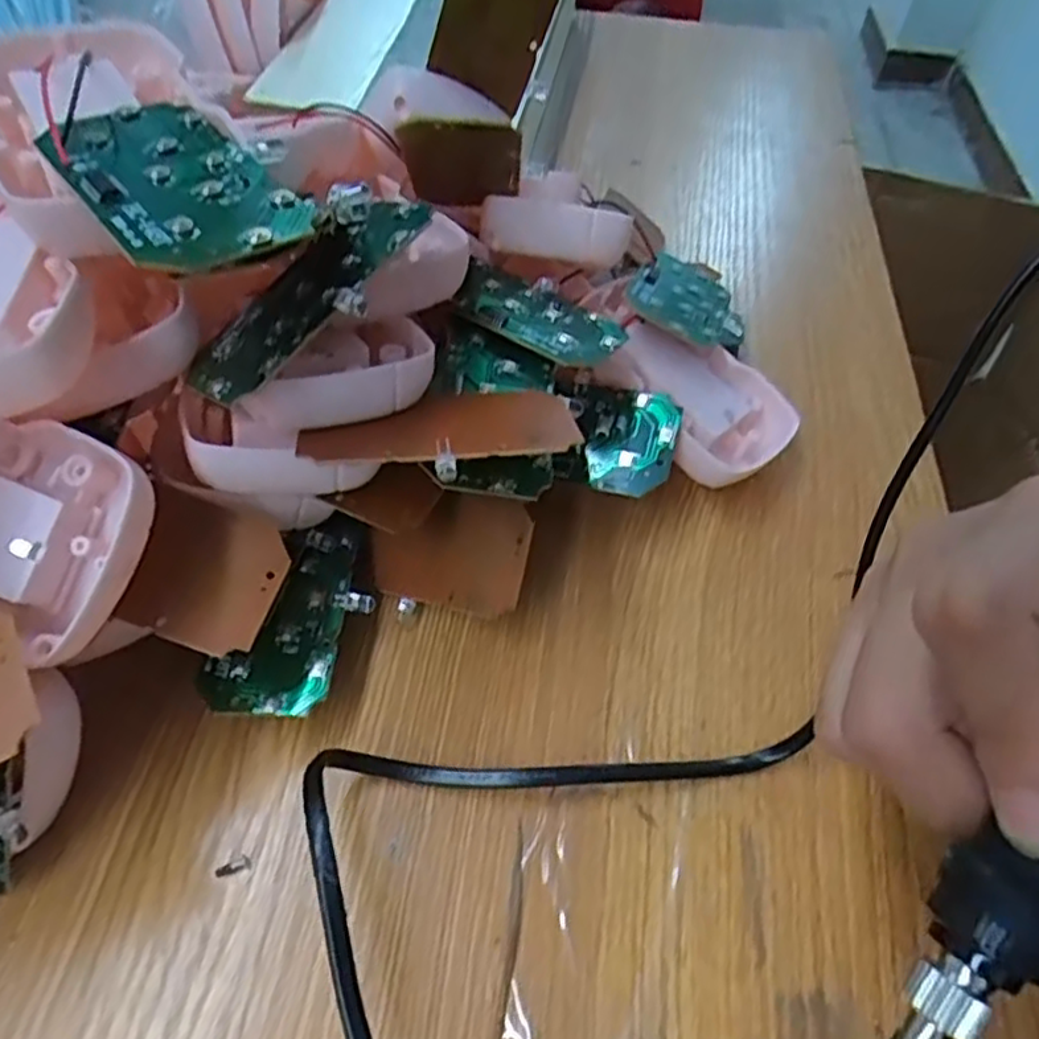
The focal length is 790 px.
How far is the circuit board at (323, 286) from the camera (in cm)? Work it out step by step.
Edges: (395, 200), (217, 404)
Physical size ~ 6.9 cm
Size in pixels = sqrt((395 - 217)**2 + (404 - 200)**2) = 271 px
Distance = focal length * physical size / size in pixels = 790 * 6.9 / 271 = 20.1 cm
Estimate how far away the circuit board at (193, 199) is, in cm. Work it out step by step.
Edges: (36, 138), (316, 223)
Physical size ~ 6.4 cm
Size in pixels = sqrt((316 - 36)**2 + (223 - 138)**2) = 293 px
Distance = focal length * physical size / size in pixels = 790 * 6.4 / 293 = 17.3 cm
